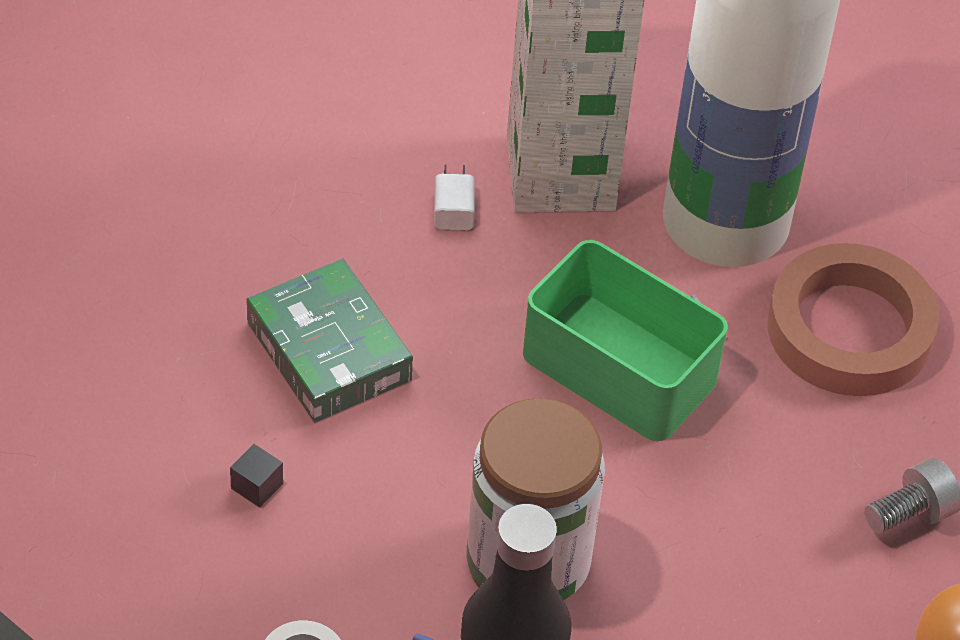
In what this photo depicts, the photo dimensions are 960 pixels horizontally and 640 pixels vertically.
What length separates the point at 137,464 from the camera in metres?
1.643

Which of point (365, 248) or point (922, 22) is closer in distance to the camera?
point (365, 248)

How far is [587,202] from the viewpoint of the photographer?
1.783 meters

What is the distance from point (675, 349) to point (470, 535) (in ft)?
0.736

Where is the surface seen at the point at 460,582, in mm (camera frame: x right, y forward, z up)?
(-12, 1600, -161)

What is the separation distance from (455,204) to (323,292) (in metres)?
0.120

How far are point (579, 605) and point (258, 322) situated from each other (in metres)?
0.285

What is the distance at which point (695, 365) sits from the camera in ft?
5.383

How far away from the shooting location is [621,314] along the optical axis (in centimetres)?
173.2

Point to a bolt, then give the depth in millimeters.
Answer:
(917, 497), 1622 millimeters

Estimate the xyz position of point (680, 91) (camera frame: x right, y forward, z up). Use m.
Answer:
(0.143, 1.866, 0.163)

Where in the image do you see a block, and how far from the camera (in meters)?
(256, 475), 1.613 meters

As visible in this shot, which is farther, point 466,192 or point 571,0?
point 466,192

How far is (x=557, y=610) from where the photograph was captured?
4.593 ft

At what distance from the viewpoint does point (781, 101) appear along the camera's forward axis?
1.642 m

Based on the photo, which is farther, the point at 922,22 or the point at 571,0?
the point at 922,22

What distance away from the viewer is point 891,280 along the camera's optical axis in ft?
5.708

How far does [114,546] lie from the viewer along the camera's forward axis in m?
1.604

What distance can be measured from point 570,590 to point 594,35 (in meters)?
0.352
